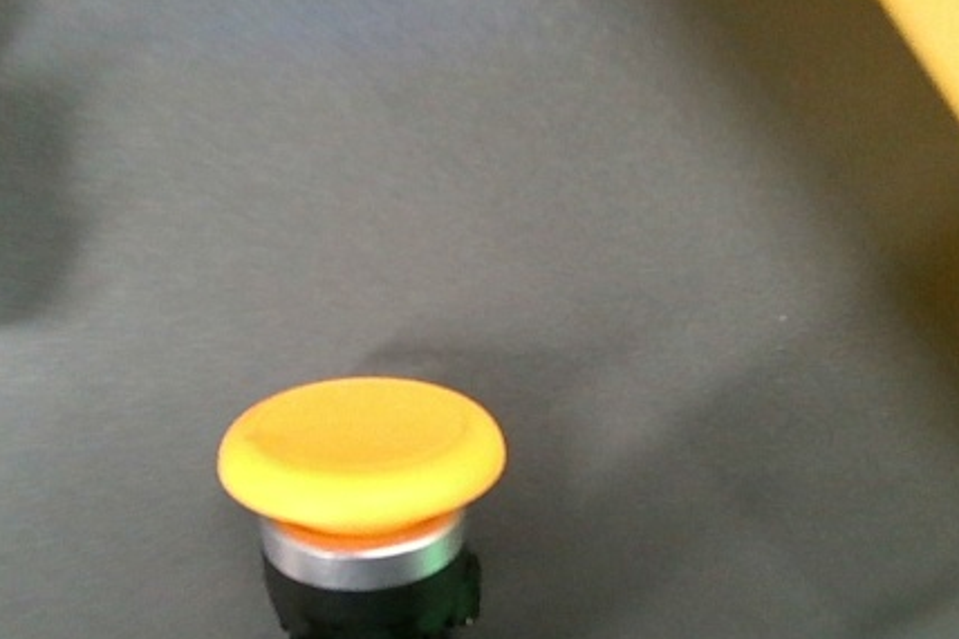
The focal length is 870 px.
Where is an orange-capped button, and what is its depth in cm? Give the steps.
Position in the image: (346, 454)
Edges: (218, 456), (505, 456)
Size in pixels = 505 - 218 = 287 px
Physical size: about 3.9 cm
Distance from the camera = focal length * physical size / size in pixels = 870 * 3.9 / 287 = 11.8 cm
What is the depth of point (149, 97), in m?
0.139
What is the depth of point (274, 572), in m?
0.120
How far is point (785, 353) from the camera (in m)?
0.151
